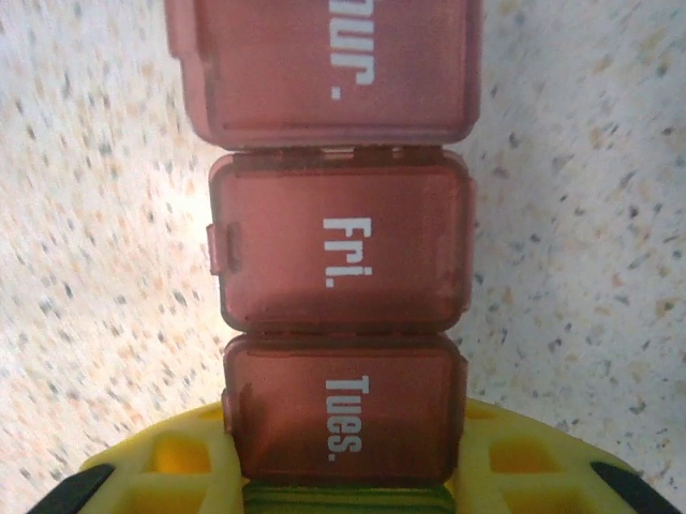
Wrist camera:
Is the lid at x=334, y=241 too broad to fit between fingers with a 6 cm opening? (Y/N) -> N
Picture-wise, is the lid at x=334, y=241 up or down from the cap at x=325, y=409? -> Up
